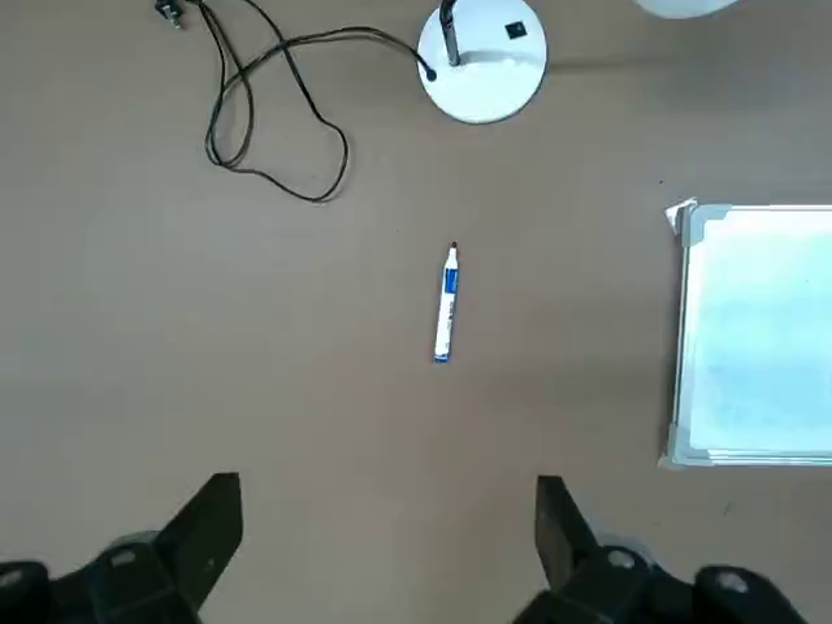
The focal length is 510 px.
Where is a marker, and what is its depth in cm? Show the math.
Location: (451, 269)
Opposite edges: (440, 361), (454, 242)
Apparent size = √((454 − 440)² + (361 − 242)²) = 120 px
Actual size ≈ 13.7 cm
Distance = focal length × actual size / apparent size = 510 × 13.7 / 120 = 58.2 cm
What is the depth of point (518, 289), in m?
0.579
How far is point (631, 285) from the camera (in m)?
0.573
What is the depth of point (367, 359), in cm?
59.6
